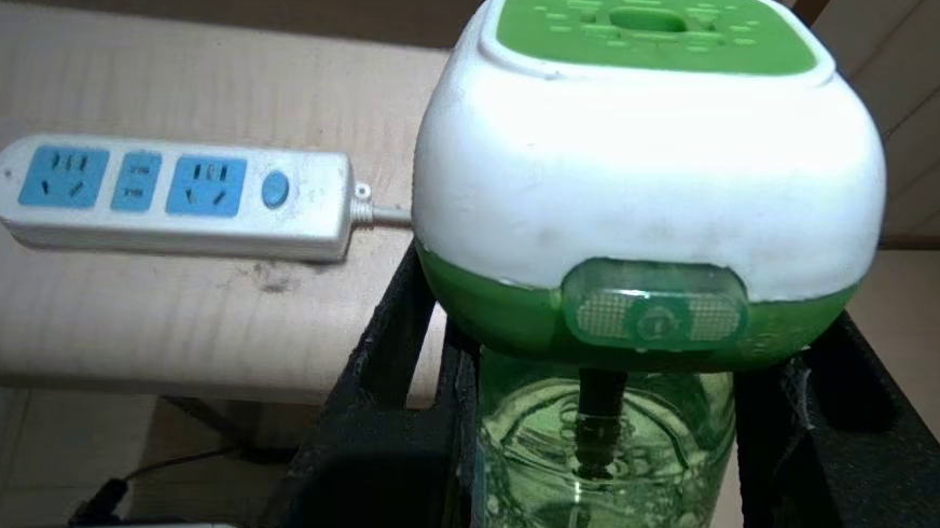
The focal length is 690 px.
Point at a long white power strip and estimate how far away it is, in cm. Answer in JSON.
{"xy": [100, 193], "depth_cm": 33.6}
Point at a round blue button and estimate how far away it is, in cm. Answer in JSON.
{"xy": [273, 184], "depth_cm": 34.7}
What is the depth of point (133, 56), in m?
0.403
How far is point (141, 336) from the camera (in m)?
0.346
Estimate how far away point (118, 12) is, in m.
0.415
